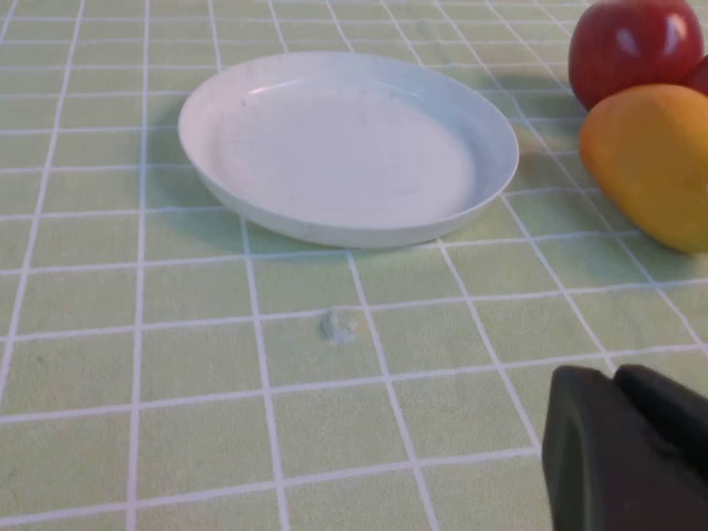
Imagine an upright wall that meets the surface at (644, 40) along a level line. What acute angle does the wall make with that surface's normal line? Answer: 60°
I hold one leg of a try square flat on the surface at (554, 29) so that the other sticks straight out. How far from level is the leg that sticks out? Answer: 90°
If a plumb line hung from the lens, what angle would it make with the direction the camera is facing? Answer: 49°
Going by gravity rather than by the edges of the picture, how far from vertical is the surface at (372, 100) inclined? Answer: 86°
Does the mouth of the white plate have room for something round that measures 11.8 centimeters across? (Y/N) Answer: Y
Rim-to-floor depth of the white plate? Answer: 1.7 centimeters
